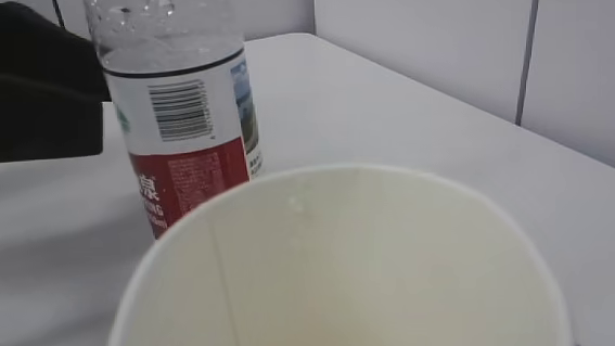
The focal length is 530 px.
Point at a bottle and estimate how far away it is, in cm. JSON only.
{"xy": [167, 38], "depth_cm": 22.1}
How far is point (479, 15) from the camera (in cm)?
47.7
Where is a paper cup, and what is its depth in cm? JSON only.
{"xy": [341, 325], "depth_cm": 13.3}
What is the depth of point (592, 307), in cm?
26.3
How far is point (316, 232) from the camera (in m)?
0.120
